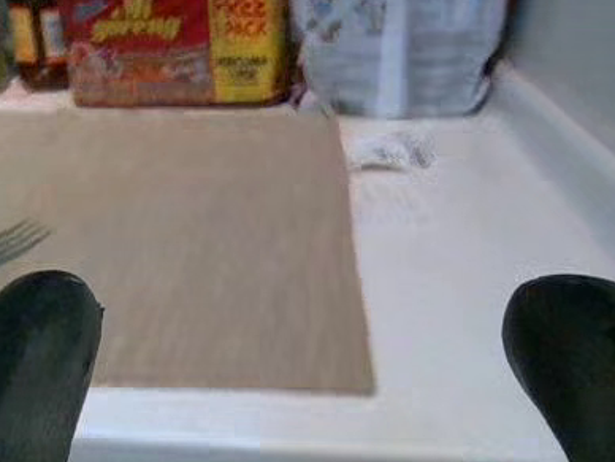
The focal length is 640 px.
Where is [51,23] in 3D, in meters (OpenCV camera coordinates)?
(-0.221, -0.179, 0.542)

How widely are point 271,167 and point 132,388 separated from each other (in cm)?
21.0

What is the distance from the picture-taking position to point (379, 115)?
0.49m

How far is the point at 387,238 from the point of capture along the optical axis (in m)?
0.32

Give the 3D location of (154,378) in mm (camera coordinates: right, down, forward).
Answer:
(-54, 52, 220)

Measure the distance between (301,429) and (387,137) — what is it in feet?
0.93

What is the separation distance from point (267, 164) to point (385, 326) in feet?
0.60

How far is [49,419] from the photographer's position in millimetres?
77

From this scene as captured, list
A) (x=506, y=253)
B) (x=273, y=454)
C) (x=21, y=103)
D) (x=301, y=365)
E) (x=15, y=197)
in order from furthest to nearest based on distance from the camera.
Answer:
(x=21, y=103) > (x=15, y=197) > (x=506, y=253) > (x=301, y=365) > (x=273, y=454)

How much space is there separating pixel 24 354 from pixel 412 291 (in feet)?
0.71

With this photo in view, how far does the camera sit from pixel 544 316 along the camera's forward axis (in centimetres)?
9.5

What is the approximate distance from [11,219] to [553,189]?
294mm

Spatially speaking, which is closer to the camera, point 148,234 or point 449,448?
point 449,448

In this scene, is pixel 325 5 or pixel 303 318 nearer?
pixel 303 318

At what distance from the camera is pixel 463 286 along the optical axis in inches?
10.95

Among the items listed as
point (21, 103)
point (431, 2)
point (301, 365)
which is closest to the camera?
point (301, 365)

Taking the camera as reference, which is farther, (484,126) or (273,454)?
(484,126)

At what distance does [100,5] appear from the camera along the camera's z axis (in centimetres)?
48.3

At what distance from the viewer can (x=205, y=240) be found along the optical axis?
0.31m

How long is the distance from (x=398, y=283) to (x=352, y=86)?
23.9 cm

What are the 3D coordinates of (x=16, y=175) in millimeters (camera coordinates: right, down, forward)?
(-183, -35, 391)

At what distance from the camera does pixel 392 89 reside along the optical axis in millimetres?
481

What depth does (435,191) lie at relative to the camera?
370 mm
